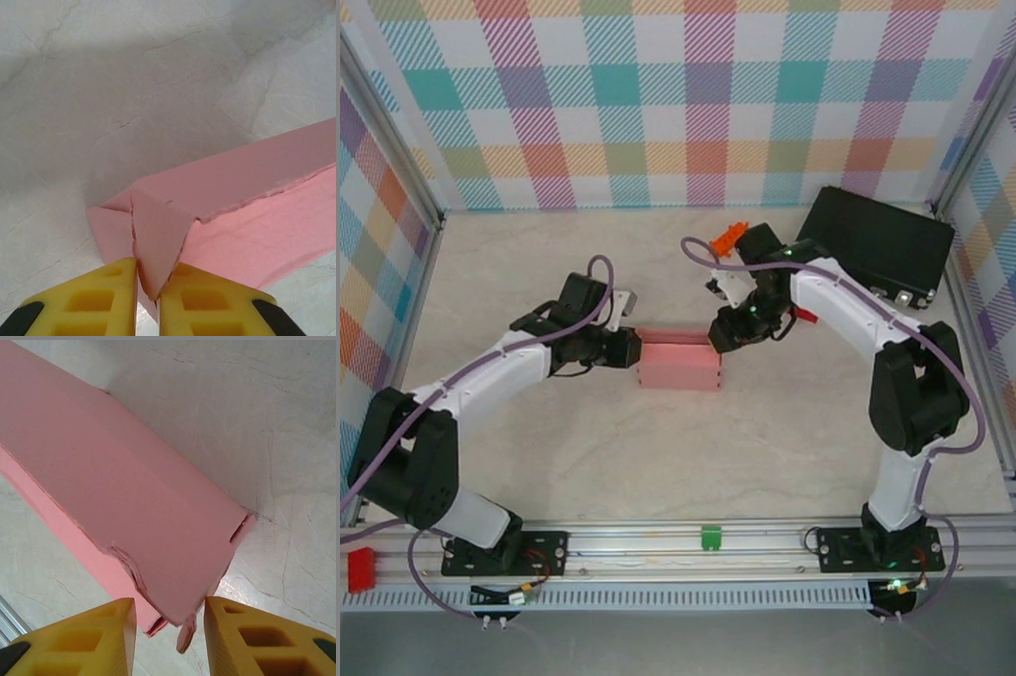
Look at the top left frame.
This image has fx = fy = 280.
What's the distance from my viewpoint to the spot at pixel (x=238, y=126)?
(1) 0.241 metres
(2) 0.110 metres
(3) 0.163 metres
(1)

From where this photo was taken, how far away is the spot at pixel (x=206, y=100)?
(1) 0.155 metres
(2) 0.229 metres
(2)

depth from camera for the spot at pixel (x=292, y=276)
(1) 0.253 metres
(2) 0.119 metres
(1)

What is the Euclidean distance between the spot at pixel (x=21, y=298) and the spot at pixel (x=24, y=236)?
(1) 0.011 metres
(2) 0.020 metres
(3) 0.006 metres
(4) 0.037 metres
(4)

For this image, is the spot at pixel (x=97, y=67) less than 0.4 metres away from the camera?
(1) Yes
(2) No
(1)

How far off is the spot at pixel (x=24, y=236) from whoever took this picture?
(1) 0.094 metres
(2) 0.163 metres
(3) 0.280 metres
(2)

